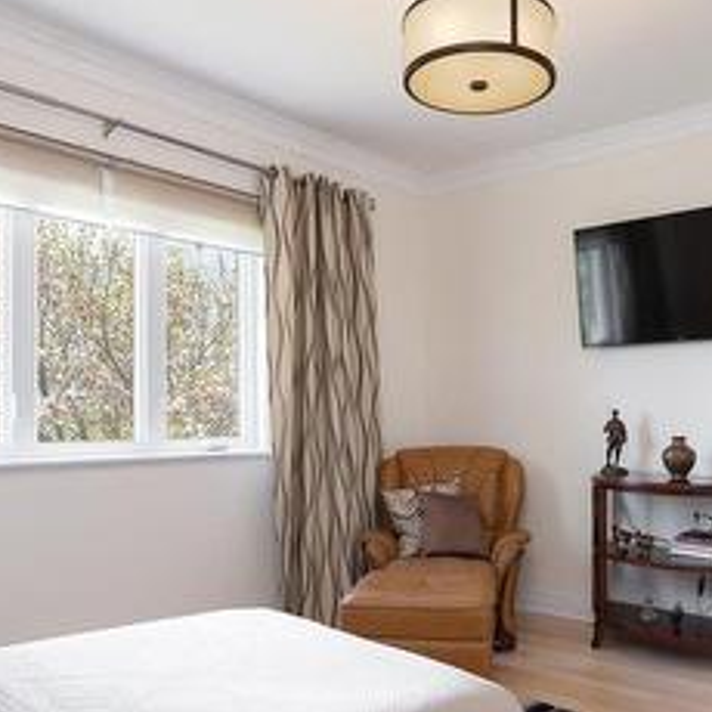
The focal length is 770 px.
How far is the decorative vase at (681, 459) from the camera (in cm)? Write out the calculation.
Edges: (678, 435), (678, 483)
Real span ≈ 21.8 cm
Span in pixels = 483 − 435 = 48 px
Depth = focal length × real span ÷ span in pixels = 770 × 21.8 ÷ 48 = 349.7 cm
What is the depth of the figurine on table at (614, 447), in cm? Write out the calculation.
Edges: (615, 408), (614, 477)
Real span ≈ 33.7 cm
Span in pixels = √((615 − 614)² + (477 − 408)²) = 69 px
Depth = focal length × real span ÷ span in pixels = 770 × 33.7 ÷ 69 = 376.1 cm
